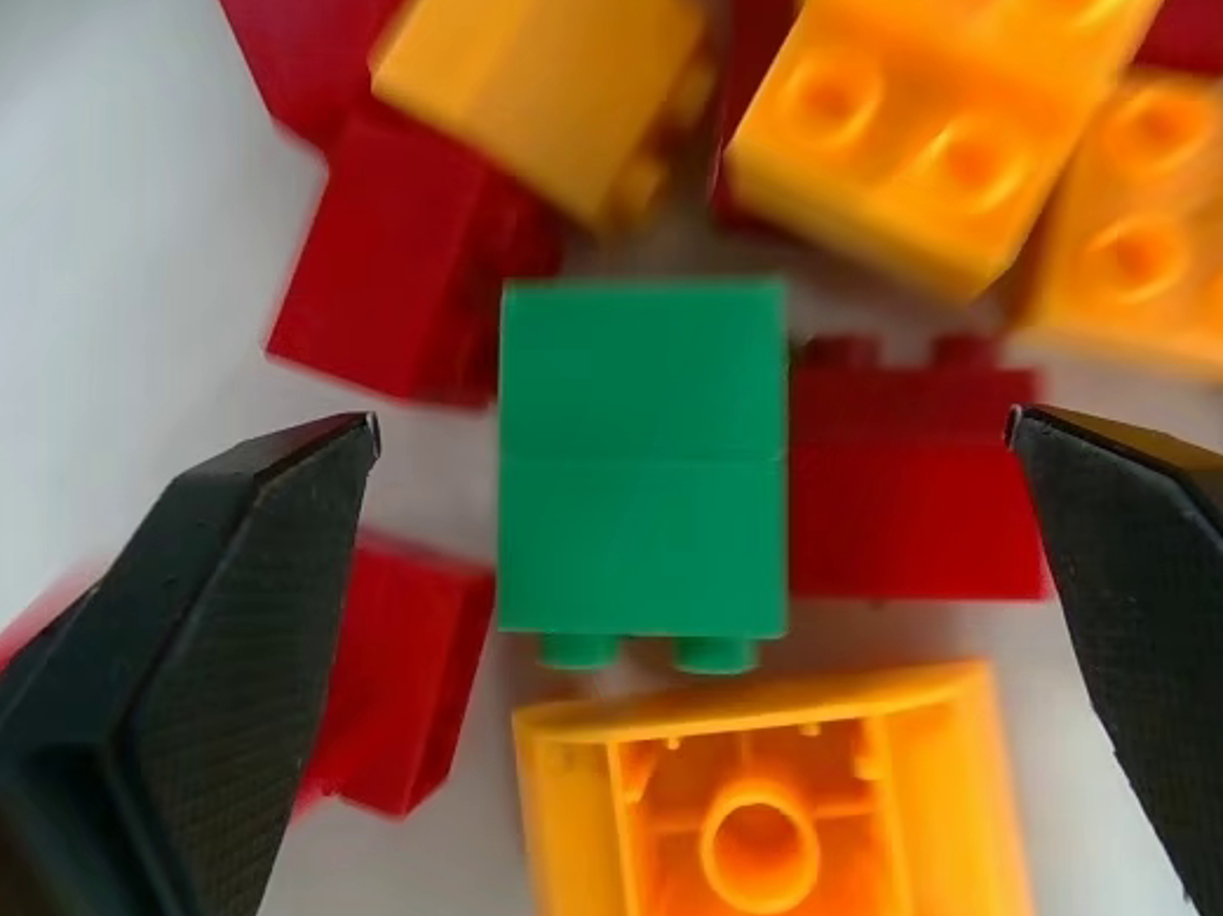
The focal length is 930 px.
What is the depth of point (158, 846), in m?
0.060
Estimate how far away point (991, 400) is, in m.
0.107
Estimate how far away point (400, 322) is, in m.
0.106
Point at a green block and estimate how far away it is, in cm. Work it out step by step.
Location: (639, 456)
Edges: (643, 283), (643, 635)
Size in pixels = 635 − 283 = 352 px
Real size ≈ 3.7 cm
Distance from the camera = focal length × real size ÷ size in pixels = 930 × 3.7 ÷ 352 = 9.8 cm
